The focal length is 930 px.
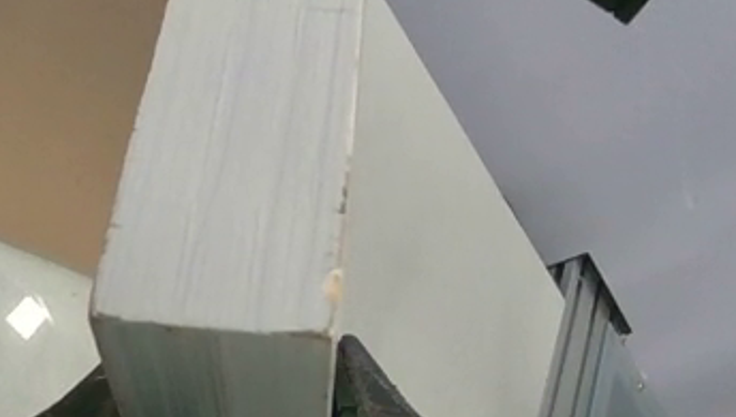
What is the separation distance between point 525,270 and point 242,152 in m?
0.653

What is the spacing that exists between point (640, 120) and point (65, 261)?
49.1 cm

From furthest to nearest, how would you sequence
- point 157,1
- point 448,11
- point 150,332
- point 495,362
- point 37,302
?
point 448,11
point 495,362
point 157,1
point 37,302
point 150,332

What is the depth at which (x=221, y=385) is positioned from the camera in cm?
8.4

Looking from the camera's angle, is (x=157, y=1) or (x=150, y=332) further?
(x=157, y=1)

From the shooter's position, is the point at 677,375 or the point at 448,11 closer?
the point at 448,11

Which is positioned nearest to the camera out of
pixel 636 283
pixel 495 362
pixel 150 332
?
pixel 150 332

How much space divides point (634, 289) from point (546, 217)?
0.104 m

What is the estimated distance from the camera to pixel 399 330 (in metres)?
0.560

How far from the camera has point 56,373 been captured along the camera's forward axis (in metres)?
0.352

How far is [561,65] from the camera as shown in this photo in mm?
712

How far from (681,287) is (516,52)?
0.257 metres

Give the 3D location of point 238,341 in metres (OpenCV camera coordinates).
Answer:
(-0.011, 0.011, 0.079)

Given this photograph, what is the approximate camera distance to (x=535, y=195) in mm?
791

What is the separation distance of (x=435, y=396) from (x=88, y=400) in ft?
1.583

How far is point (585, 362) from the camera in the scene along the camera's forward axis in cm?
77.2

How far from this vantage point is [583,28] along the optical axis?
0.692 meters

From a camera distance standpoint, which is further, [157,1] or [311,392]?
[157,1]

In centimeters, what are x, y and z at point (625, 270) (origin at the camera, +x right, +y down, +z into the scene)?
(21.8, 5.4, 81.2)

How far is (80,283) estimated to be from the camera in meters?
0.372

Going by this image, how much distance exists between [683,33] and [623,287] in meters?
0.242

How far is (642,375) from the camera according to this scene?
87.6 centimetres

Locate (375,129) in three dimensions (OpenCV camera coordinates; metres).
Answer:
(0.004, -0.050, 0.600)
